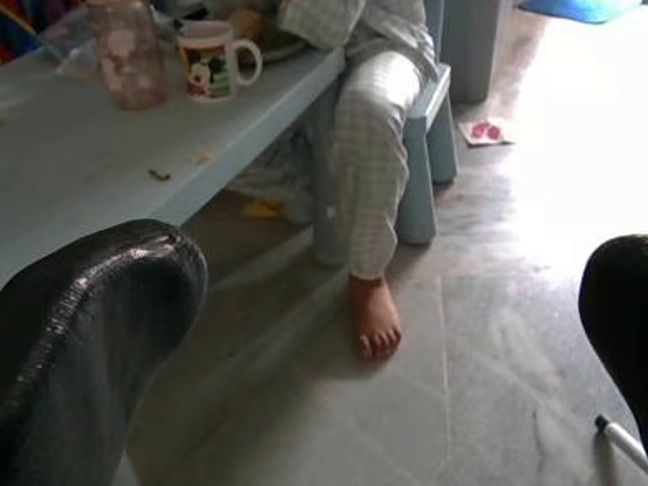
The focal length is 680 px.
> Checking: how far is pixel 196,45 from my camera right now?
A. 92 cm B. 172 cm
A
> I want to know how far pixel 385,390 is from the camera.
A. 114 cm B. 206 cm
A
> How far back from the lens is pixel 320,198?
A. 201 cm B. 128 cm C. 81 cm
B
> Say the depth of pixel 324,85.
A. 109 cm B. 223 cm
A
> Tell me the distance from the viewpoint to pixel 423,392.
A. 113 cm B. 56 cm
A
> What distance separates pixel 315,339 from the camera?
A. 124 cm B. 58 cm C. 268 cm
A
> Pixel 501,317 — depth?
A. 126 cm B. 37 cm C. 68 cm D. 231 cm
A
> Based on this photo, what's the distance between pixel 385,390 and pixel 315,339?
A. 24 cm B. 12 cm C. 17 cm
C
